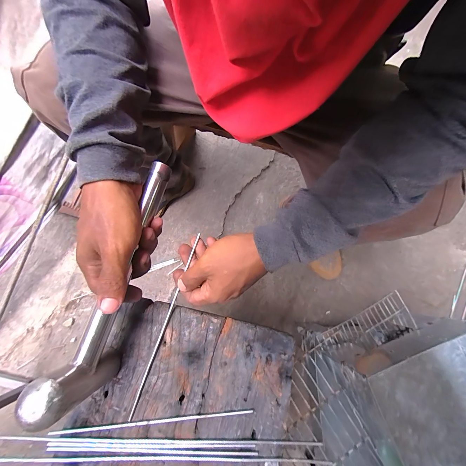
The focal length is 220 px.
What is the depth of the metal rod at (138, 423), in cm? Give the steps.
Edge pixels: (48, 434), (254, 410)
Real size across the line of sight ≈ 23.5 cm
Size in the image = √((254 − 48)² + (434 − 410)²) = 207 px
Depth = focal length × real size ÷ size in the image = 220 × 23.5 ÷ 207 = 25.0 cm
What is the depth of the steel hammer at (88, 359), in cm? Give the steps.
Edge pixels: (170, 169), (22, 428)
Real size across the line of sight ≈ 32.2 cm
Size in the image = √((170 − 22)² + (428 − 169)²) = 298 px
Depth = focal length × real size ÷ size in the image = 220 × 32.2 ÷ 298 = 23.8 cm
